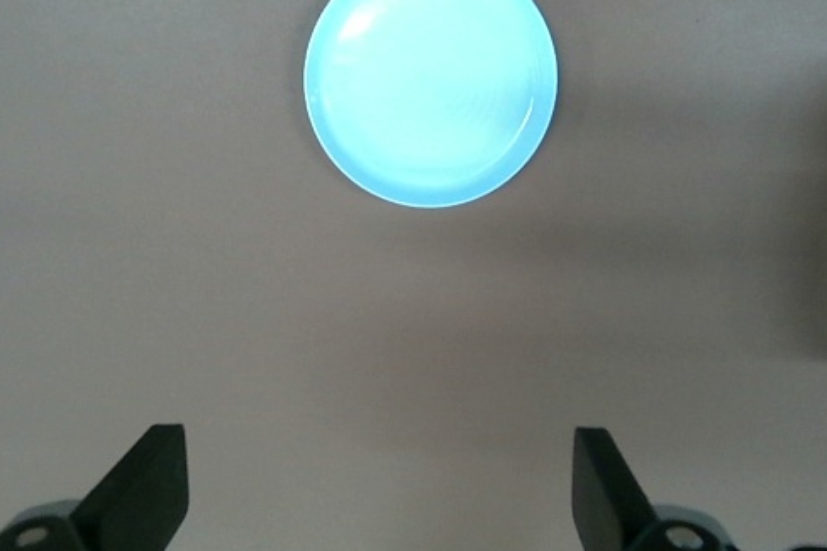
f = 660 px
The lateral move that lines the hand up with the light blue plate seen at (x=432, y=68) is 1.9 centimeters right.
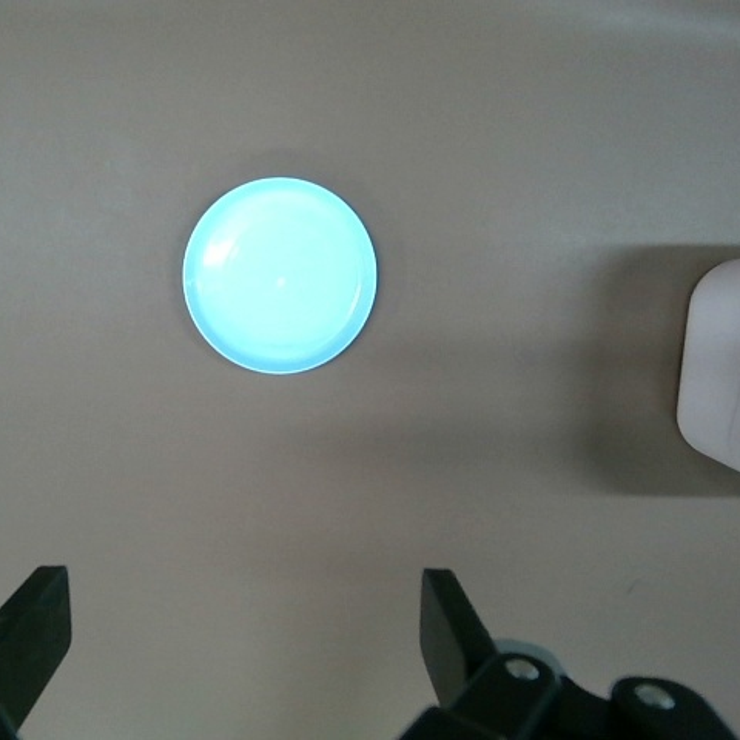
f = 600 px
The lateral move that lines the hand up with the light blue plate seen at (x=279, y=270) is 0.7 centimeters right.
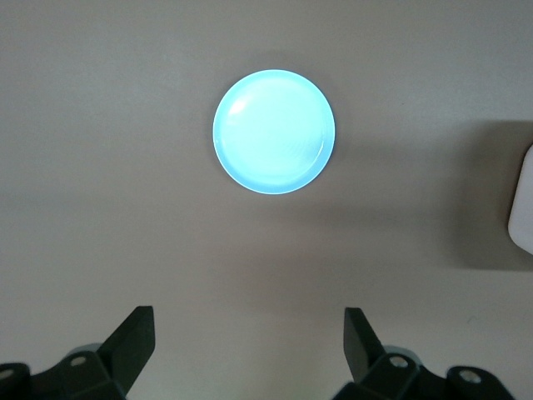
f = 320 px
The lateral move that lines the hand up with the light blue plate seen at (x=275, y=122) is 1.9 centimeters right.
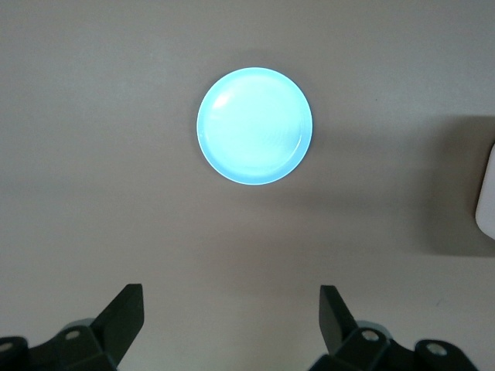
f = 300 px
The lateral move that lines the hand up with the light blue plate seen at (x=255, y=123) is 1.9 centimeters right.
